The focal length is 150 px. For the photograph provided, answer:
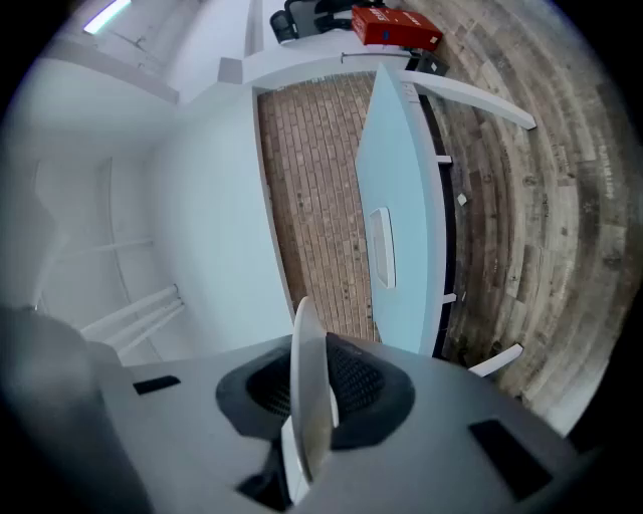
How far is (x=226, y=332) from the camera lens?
134.4 cm

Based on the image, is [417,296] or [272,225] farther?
[272,225]

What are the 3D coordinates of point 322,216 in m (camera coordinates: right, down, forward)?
(0.007, -0.323, 1.113)

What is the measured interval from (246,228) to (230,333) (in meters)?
1.108

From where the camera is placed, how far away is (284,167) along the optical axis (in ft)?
3.472

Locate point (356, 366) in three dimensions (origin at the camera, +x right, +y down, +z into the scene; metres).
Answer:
(0.020, 0.061, 0.074)

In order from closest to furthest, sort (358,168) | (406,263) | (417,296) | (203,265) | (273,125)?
(417,296) → (406,263) → (358,168) → (273,125) → (203,265)

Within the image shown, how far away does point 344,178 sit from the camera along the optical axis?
1026mm

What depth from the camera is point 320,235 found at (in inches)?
45.19

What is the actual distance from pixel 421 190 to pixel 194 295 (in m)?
1.923

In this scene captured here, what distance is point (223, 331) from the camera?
53.08 inches

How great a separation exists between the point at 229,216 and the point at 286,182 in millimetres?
519

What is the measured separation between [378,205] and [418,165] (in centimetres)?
38.6

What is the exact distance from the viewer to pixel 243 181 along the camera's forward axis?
38.53 inches

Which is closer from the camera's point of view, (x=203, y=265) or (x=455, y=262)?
(x=455, y=262)

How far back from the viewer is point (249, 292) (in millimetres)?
1182

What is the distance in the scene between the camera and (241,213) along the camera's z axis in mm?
1036
